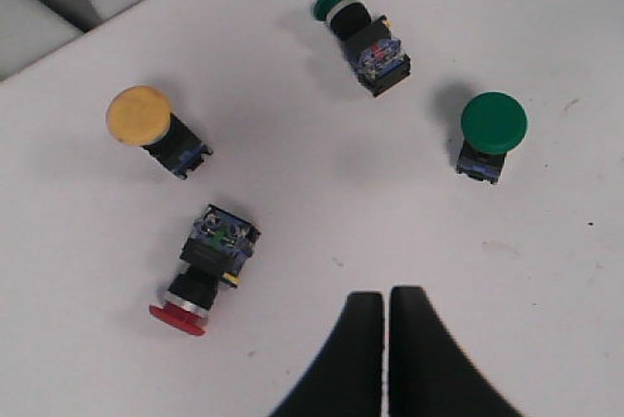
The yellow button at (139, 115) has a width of thirty-seven millimetres.
